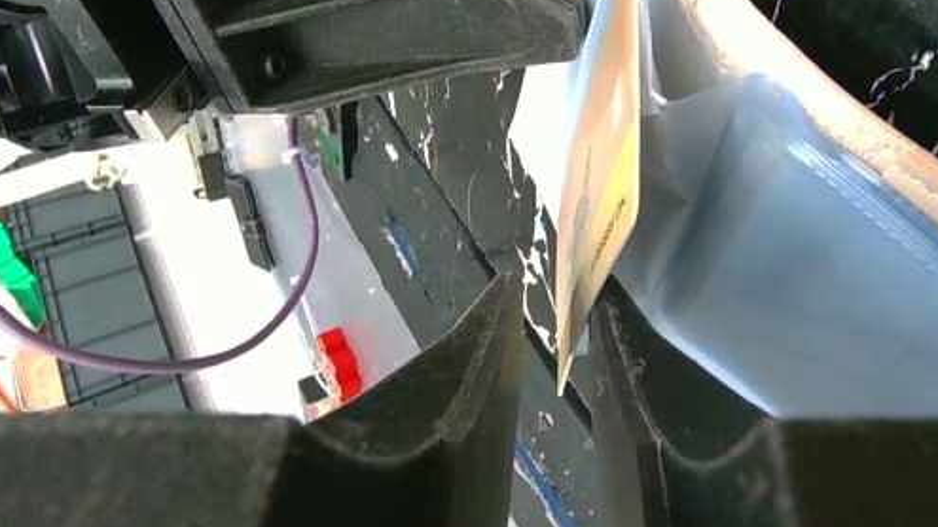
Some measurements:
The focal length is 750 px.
> How far to go forward till I'm level with the cream-yellow credit card in metres?
approx. 0.022 m
> What's the left-right separation from the fingertips to the cream-yellow credit card in metres?
right: 0.011 m
